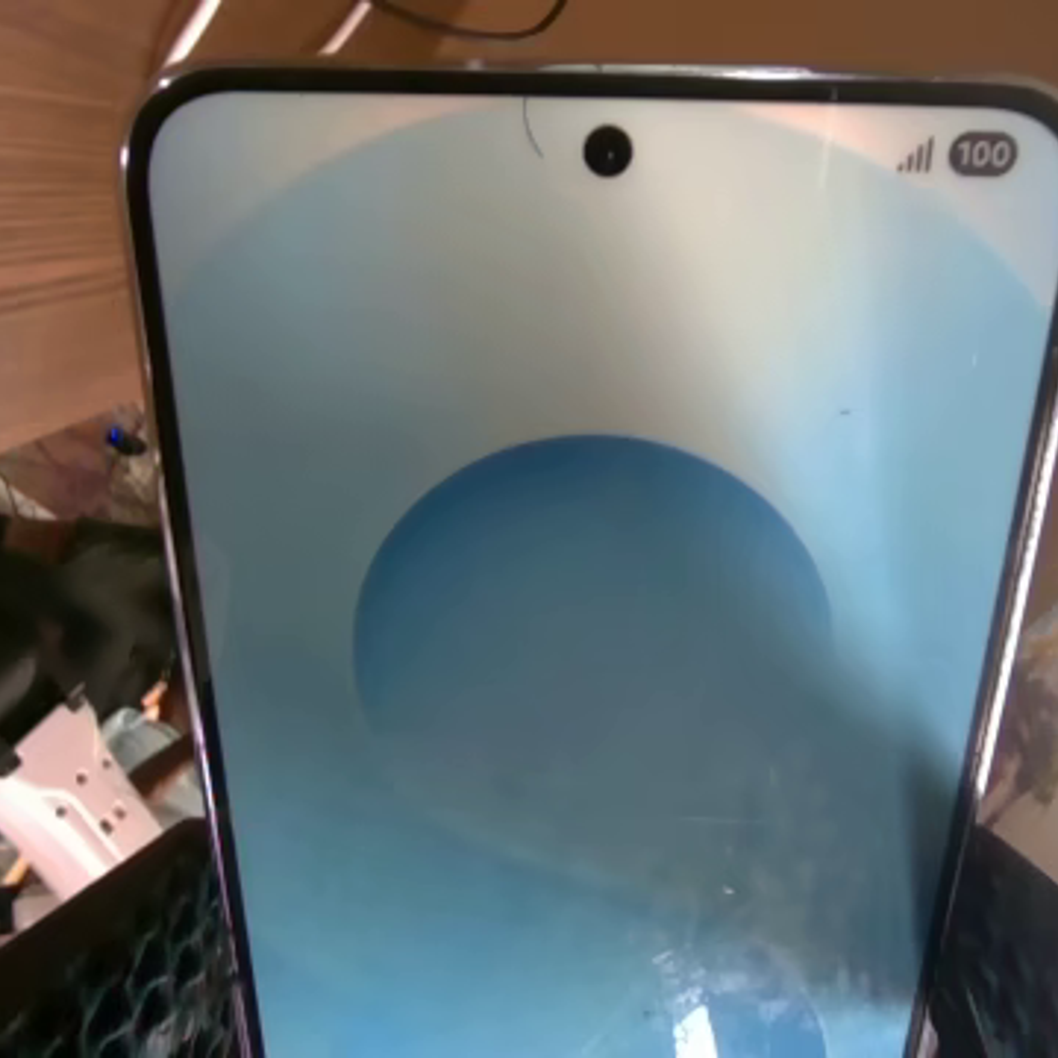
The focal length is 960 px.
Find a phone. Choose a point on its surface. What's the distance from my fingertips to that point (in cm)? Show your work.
Where the fingertips would meet: at (574, 869), depth ≈ 9.5 cm
Phone: at (612, 333), depth ≈ 7.3 cm
Forward = object depth - fingertip depth = 7.3 - 9.5 = -2.2 cm
Right of the fingertips ≈ 0.3 cm
Down from the fingertips ≈ -4.9 cm
Straight-line distance = sqrt(forward^2 + right^2 + down^2) = sqrt((-2.2)^2 + 0.3^2 + (-4.9)^2) = 5.4 cm
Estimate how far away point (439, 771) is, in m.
0.086
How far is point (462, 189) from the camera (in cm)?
6.9
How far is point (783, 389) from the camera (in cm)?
7.4
